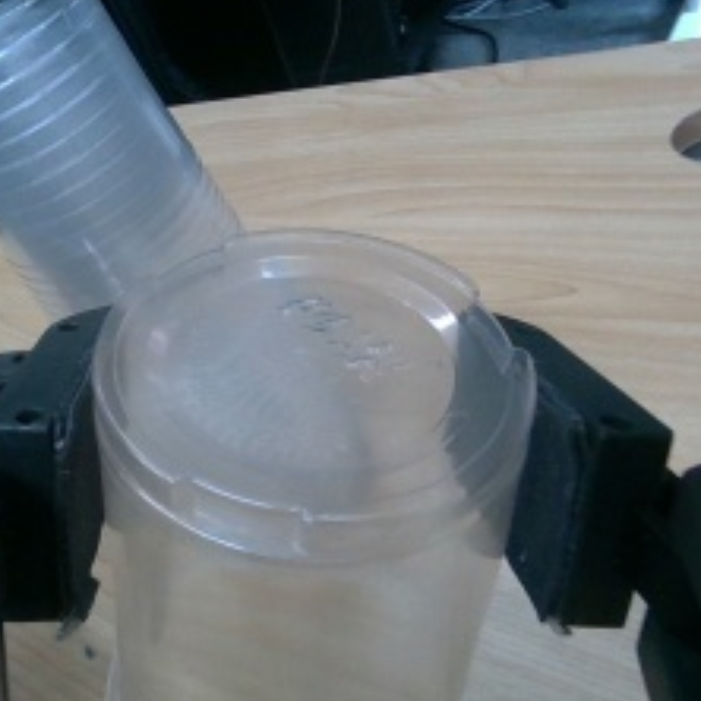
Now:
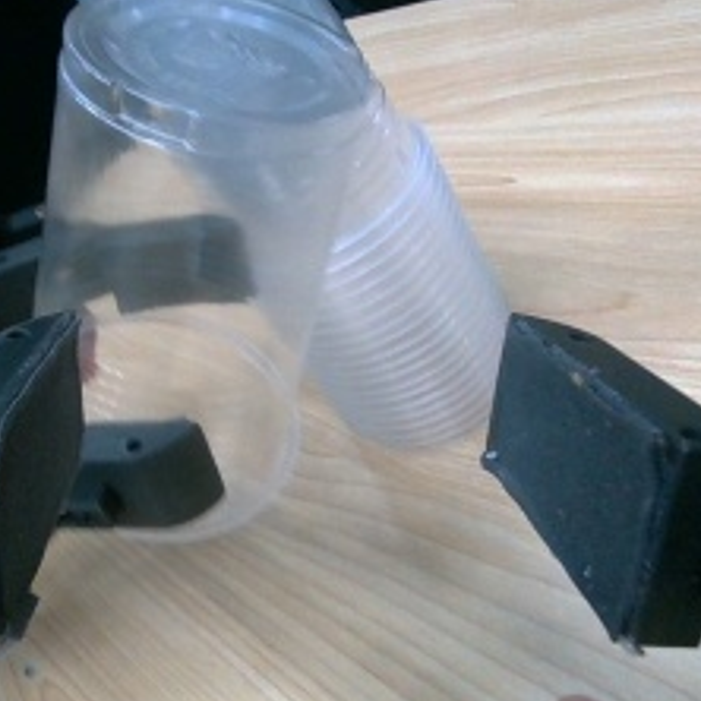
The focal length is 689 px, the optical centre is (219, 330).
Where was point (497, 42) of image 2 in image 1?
[326, 141]
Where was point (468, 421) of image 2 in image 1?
hidden
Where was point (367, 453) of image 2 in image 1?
hidden
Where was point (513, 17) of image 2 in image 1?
[338, 119]
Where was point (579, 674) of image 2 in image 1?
out of view
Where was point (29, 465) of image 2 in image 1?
on the gripper
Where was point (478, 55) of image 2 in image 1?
[309, 152]
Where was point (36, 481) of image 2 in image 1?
on the gripper
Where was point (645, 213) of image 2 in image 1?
hidden
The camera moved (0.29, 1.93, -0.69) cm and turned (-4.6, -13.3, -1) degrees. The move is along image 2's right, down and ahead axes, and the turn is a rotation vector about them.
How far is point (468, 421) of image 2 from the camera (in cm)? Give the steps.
Match in image 1: hidden, so can't triangulate
Estimated depth ≈ 22.5 cm
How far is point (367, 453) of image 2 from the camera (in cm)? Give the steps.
Match in image 1: hidden, so can't triangulate
Estimated depth ≈ 24.8 cm
